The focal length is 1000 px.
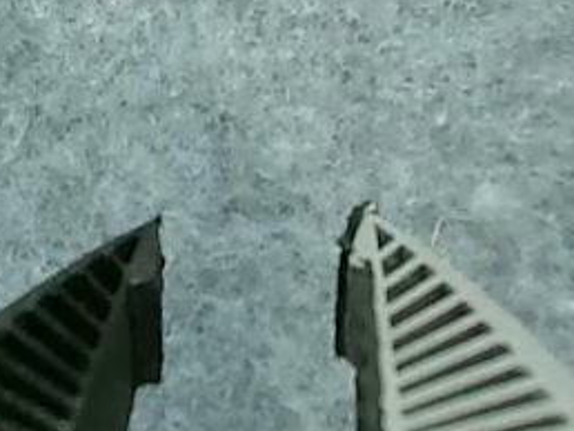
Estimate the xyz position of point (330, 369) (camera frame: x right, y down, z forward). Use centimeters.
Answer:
(0.6, 2.1, 14.4)

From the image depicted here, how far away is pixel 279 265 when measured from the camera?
0.15 metres

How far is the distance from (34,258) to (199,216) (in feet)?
0.09

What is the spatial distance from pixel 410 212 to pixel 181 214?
0.111ft

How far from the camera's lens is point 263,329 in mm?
146

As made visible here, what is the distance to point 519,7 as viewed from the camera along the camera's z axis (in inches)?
5.94

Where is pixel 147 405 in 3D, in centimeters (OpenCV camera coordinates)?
(-2.0, 2.7, 14.5)

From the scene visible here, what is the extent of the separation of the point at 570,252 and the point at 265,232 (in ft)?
0.14

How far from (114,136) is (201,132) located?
0.01 meters

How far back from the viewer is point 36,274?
0.498 ft

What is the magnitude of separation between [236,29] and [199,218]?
0.100 ft

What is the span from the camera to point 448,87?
0.15 m

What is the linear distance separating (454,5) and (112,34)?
0.05m

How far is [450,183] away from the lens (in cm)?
14.8

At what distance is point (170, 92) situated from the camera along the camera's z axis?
0.508 ft

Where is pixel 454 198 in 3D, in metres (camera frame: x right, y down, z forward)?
(0.024, -0.003, 0.147)

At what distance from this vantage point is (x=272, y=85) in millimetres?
153

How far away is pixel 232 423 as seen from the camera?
14.4 cm
